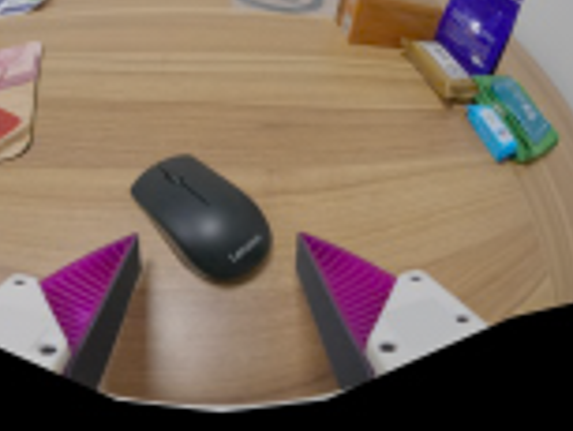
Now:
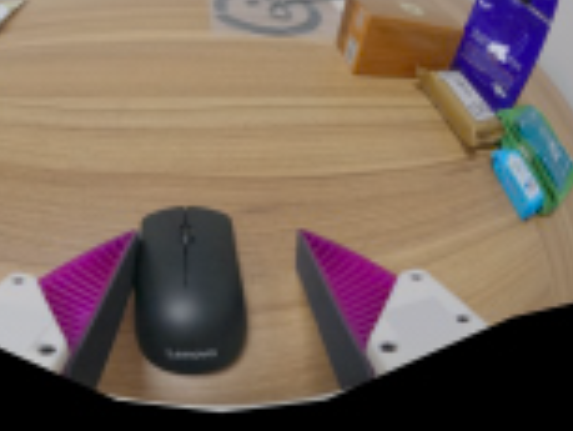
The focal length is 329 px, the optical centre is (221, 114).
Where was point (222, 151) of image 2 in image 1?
[245, 89]
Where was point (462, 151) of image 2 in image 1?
[440, 103]
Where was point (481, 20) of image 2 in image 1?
[459, 1]
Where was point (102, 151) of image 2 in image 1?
[152, 88]
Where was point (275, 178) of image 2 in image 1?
[285, 107]
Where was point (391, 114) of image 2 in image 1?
[379, 72]
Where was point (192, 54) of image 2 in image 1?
[218, 23]
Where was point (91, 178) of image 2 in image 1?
[144, 105]
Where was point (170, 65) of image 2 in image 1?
[200, 31]
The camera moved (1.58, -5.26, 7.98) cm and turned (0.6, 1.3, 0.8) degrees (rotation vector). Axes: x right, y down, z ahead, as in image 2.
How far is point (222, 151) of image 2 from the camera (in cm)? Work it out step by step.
Same point in image 1: (245, 89)
Lens distortion: small
With the camera's turn undone = (245, 89) rotated by (-0.6, -1.3, -0.8) degrees = (237, 92)
Shift in y = 92 - 151 = -59 px
Pixels from centre = 92 - 114 = -22 px
Depth = (focal length * move down - pixels from centre * move ahead) / shift = (329 * (-5.26) - (-22) * 7.98) / (-59) = (-1730.54 - (-175.56)) / (-59) = -1554.98 / (-59) = 26.4 cm
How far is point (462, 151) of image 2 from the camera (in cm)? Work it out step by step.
Same point in image 1: (440, 103)
Lens distortion: too large to triangulate
Depth ≈ 27.0 cm
